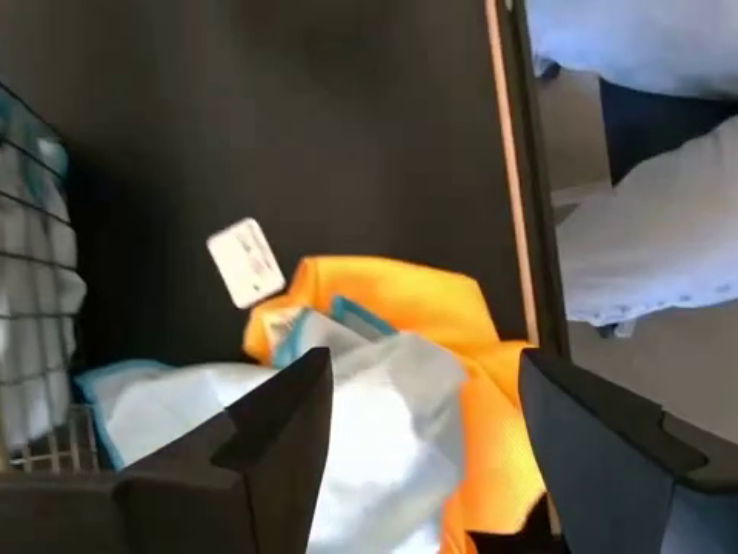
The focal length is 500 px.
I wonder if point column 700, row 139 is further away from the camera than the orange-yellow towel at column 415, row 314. Yes.
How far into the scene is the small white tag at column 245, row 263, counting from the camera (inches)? About 12.7 inches.
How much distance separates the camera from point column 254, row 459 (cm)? Somewhere near 6.1 centimetres.
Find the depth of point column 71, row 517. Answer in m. The depth is 0.035 metres.
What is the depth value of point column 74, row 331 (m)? That's 0.315 metres.
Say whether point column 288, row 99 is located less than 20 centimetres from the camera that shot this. No.
